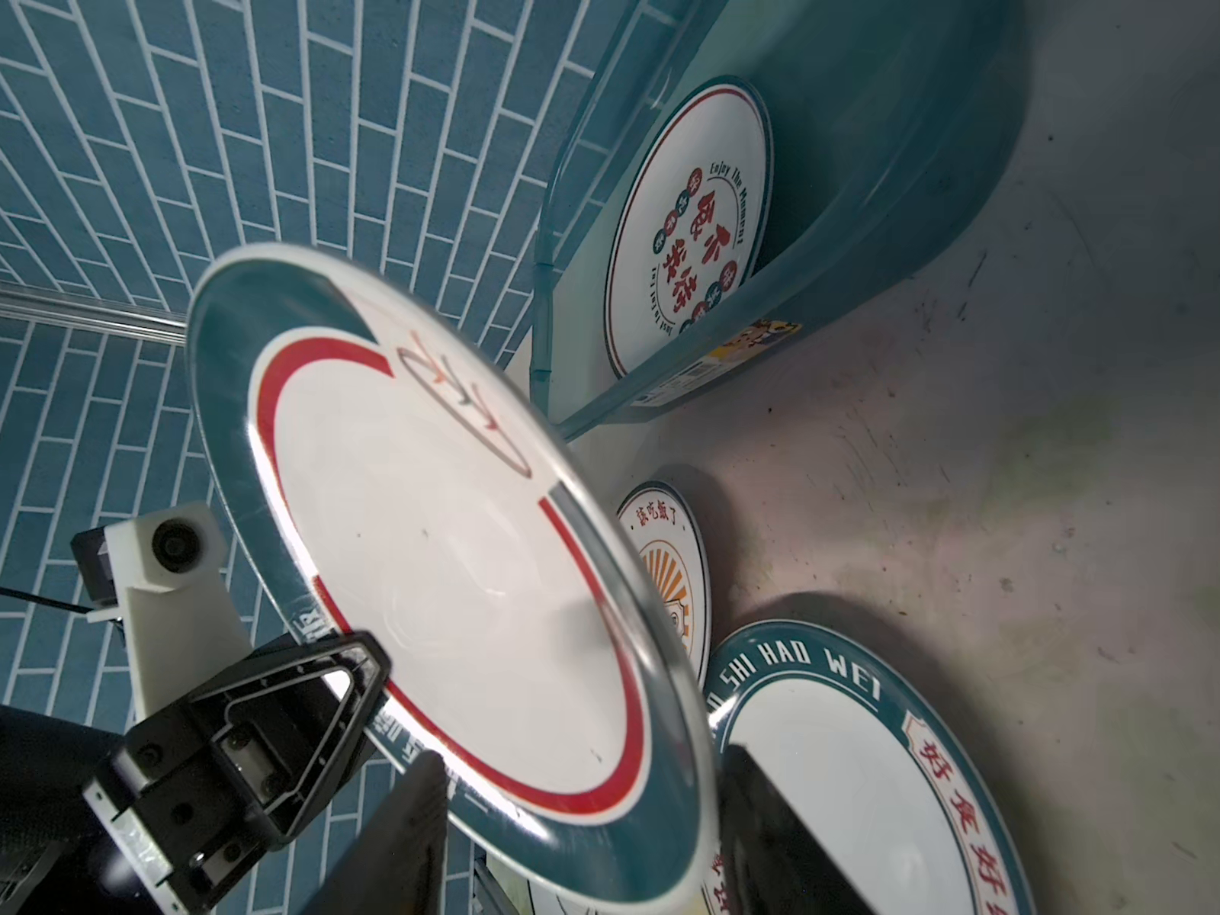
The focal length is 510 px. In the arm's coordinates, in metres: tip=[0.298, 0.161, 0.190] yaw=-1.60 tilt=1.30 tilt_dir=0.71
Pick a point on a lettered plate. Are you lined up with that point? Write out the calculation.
Lettered plate: pixel (425, 528)
Where the gripper would land if lowered vertically: (666, 760)
Gap right in the image ≈ -0.044 m
Gap up in the image ≈ 0.049 m
Image right, in the arm's axes = (cos(yaw), sin(yaw)) = (cos(-1.60), sin(-1.60)) = (-0.029, -1.000)
Image up, in the arm's axes = (-sin(yaw), cos(yaw)) = (1.000, -0.029)
Move = gap right * image right + gap up * image up = -0.044 * (-0.029, -1.000) + 0.049 * (1.000, -0.029) = (0.050, 0.043) m
Goal = tip + move = (0.298, 0.161) + (0.050, 0.043) = (0.348, 0.204) m
Length of the move = sqrt(0.050^2 + 0.043^2) = 0.066 m
Lined up (within 0.02 m)? 0.066 >= 0.02, so no
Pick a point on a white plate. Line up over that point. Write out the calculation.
White plate: pixel (653, 516)
Where the gripper would land if lowered vertically: (666, 760)
Gap right in the image ≈ -0.225 m
Gap up in the image ≈ 0.114 m
Image right, in the arm's axes = (cos(yaw), sin(yaw)) = (cos(-1.60), sin(-1.60)) = (-0.029, -1.000)
Image up, in the arm's axes = (-sin(yaw), cos(yaw)) = (1.000, -0.029)
Move = gap right * image right + gap up * image up = -0.225 * (-0.029, -1.000) + 0.114 * (1.000, -0.029) = (0.121, 0.222) m
Goal = tip + move = (0.298, 0.161) + (0.121, 0.222) = (0.419, 0.383) m
Length of the move = sqrt(0.121^2 + 0.222^2) = 0.253 m
Already lined up (within 0.02 m)? 0.253 >= 0.02, so no
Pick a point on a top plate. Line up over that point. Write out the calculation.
Top plate: pixel (694, 217)
Where the gripper would land if lowered vertically: (666, 760)
Gap right in the image ≈ -0.131 m (measured parallel to the ground, though from here the point appears right of the landing spot)
Gap up in the image ≈ 0.289 m
Image right, in the arm's axes = (cos(yaw), sin(yaw)) = (cos(-1.60), sin(-1.60)) = (-0.029, -1.000)
Image up, in the arm's axes = (-sin(yaw), cos(yaw)) = (1.000, -0.029)
Move = gap right * image right + gap up * image up = -0.131 * (-0.029, -1.000) + 0.289 * (1.000, -0.029) = (0.293, 0.123) m
Goal = tip + move = (0.298, 0.161) + (0.293, 0.123) = (0.591, 0.284) m
Length of the move = sqrt(0.293^2 + 0.123^2) = 0.318 m
Already lined up (within 0.02 m)? 0.318 >= 0.02, so no
